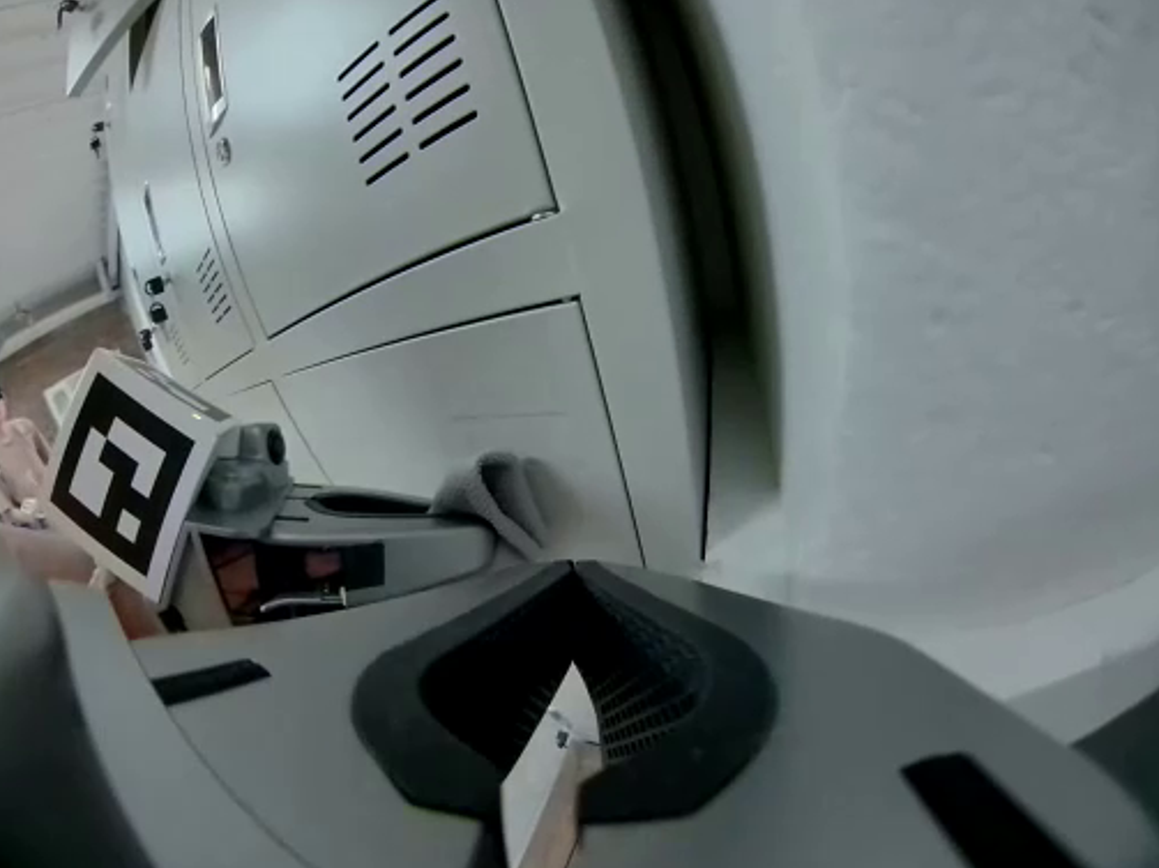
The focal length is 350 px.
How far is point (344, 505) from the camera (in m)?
0.151
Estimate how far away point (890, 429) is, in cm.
6.2
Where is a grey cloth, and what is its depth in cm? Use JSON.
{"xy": [491, 491], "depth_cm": 16.1}
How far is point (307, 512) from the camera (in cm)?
12.1
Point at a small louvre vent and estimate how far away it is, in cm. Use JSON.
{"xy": [406, 93], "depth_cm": 10.3}
